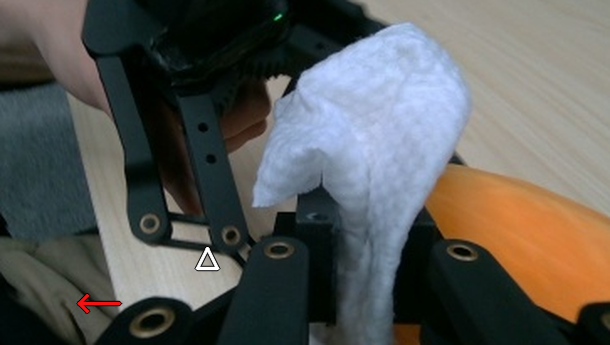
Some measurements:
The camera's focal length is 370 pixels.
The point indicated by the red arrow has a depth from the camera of 27.9 cm.
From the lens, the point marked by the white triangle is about 21.4 cm away.
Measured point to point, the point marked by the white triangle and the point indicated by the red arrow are 14.0 cm apart.
